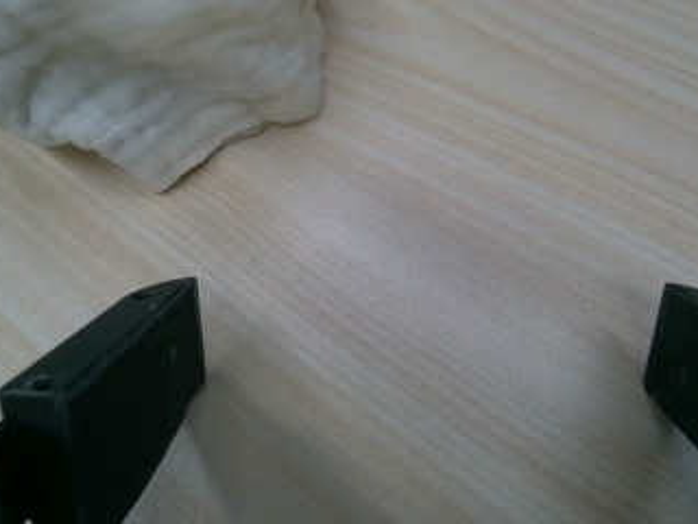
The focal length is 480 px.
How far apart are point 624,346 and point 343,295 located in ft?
0.204

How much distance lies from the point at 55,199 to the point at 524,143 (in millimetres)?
122

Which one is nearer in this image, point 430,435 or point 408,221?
point 430,435

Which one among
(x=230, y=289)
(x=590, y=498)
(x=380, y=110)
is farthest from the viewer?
(x=380, y=110)

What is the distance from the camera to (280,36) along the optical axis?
0.113m

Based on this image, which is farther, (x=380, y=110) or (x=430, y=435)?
(x=380, y=110)

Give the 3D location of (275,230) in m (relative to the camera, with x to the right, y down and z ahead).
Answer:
(-0.017, -0.008, 0.116)

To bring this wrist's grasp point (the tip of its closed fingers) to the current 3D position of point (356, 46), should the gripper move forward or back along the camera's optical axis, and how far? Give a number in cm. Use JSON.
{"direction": "forward", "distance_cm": 3.3}

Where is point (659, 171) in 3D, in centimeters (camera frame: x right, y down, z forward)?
(8.1, -2.4, 11.9)

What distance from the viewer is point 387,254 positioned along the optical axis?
0.112m

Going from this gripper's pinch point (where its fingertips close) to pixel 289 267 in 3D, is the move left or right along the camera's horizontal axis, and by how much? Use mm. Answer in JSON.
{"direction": "left", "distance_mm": 29}

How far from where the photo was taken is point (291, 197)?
12.0cm

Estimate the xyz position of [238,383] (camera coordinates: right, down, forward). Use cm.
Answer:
(-2.3, 2.5, 10.0)

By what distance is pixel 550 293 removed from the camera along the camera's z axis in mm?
105

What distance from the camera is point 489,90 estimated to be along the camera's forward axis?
134mm

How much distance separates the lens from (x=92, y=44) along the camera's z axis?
0.099 metres

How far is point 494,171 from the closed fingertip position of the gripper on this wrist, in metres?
0.039

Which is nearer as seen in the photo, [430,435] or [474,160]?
[430,435]

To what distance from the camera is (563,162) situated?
0.398 feet

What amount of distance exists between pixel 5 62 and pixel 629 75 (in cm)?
15.6

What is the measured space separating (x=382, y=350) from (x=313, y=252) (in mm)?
29

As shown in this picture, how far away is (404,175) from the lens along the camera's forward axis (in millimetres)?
122

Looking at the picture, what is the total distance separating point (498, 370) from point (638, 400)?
0.029 m

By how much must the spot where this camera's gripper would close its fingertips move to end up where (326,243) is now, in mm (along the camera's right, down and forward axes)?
(-21, -11, 2)

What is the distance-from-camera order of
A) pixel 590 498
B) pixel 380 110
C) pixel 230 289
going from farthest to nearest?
pixel 380 110 → pixel 230 289 → pixel 590 498

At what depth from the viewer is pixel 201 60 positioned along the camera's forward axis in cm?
10.8

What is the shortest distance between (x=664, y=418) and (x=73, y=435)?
0.334 feet
